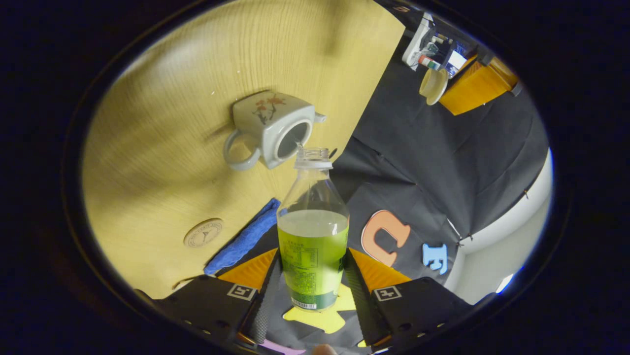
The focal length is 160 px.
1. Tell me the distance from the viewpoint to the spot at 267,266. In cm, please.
9.5 cm
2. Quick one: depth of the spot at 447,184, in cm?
69.0 cm
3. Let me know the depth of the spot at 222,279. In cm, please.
6.6 cm
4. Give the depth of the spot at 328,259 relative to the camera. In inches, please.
3.9 in
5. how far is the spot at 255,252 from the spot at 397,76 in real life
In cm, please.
131.3 cm
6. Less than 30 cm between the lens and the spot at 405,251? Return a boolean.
False
